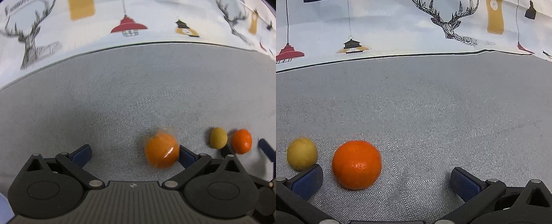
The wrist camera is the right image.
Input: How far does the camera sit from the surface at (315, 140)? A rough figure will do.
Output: approximately 0.16 m
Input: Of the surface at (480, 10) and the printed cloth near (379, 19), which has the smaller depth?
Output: the printed cloth near (379, 19)
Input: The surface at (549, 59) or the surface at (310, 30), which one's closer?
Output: the surface at (310, 30)
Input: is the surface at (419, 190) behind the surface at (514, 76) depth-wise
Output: no
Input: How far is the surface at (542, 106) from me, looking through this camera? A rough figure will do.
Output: approximately 0.25 m
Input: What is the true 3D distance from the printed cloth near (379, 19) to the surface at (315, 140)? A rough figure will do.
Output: approximately 0.32 m
